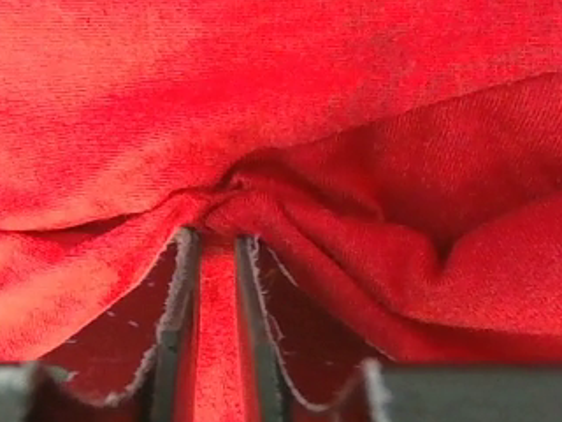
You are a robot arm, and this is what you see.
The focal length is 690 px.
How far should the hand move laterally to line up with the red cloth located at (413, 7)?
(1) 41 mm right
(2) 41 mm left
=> 1
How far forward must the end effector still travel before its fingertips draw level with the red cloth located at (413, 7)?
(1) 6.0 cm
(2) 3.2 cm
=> 2
